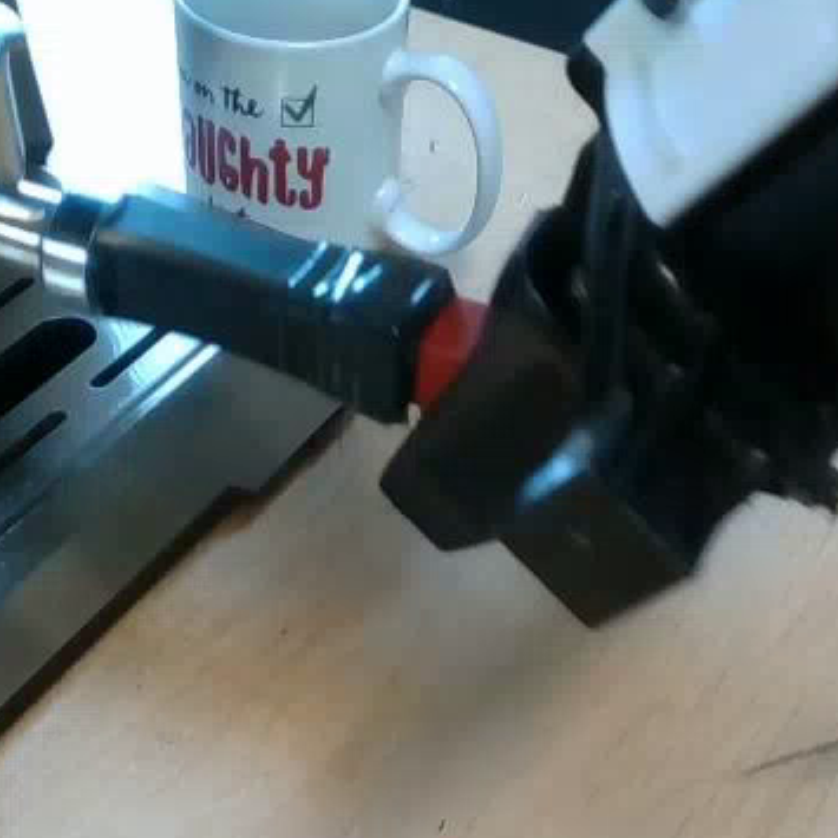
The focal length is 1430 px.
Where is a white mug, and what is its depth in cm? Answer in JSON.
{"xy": [298, 67], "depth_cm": 47.0}
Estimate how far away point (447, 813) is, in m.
0.366
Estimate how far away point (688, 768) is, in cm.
37.9
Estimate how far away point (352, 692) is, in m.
0.393
